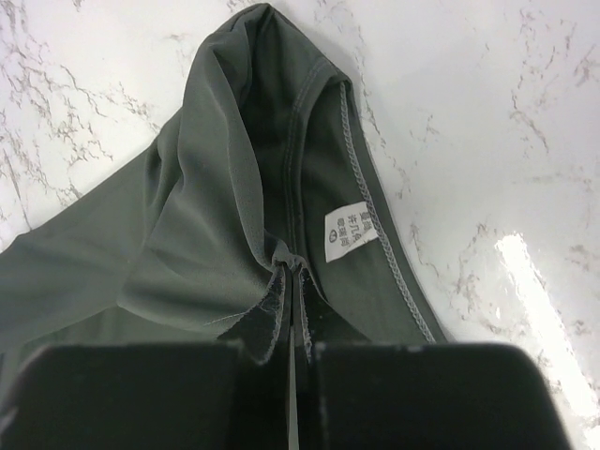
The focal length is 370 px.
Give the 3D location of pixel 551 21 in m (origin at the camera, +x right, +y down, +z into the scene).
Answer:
(0.110, -0.089, 0.157)

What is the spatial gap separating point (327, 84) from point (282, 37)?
0.127 ft

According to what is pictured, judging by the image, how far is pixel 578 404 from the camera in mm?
163

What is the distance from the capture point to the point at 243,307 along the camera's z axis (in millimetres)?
214

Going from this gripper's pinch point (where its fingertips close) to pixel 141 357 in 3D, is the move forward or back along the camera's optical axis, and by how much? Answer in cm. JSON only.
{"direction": "back", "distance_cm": 11.6}

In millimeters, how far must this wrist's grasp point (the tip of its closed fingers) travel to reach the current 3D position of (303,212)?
65

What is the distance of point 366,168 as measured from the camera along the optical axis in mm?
194

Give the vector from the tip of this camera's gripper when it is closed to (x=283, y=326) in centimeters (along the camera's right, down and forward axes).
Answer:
(-0.2, 0.3, -6.1)

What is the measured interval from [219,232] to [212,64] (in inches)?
3.53

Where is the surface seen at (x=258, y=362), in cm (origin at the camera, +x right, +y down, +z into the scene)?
(-0.4, 1.5, 4.1)

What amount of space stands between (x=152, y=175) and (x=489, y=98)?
20.5 cm

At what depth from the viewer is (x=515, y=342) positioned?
0.564ft

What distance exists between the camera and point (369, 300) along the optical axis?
0.198m

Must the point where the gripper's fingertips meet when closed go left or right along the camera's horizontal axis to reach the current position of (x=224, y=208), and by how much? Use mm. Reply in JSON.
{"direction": "left", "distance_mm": 38}

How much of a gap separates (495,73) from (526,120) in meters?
0.026

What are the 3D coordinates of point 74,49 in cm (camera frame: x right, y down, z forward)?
(-17.9, -14.2, 29.0)

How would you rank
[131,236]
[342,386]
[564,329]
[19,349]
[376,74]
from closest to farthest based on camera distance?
[342,386] → [564,329] → [376,74] → [131,236] → [19,349]

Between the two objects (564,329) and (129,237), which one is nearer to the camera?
(564,329)

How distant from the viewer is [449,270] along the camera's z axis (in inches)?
7.18

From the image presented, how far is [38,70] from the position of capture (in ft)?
1.023

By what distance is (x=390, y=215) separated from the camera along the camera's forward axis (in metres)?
0.191

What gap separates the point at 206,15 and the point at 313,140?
0.378ft

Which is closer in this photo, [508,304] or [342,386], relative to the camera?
[342,386]

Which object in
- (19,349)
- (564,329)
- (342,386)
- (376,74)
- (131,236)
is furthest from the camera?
(19,349)

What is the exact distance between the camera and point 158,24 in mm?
251

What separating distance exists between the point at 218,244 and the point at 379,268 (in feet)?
0.285
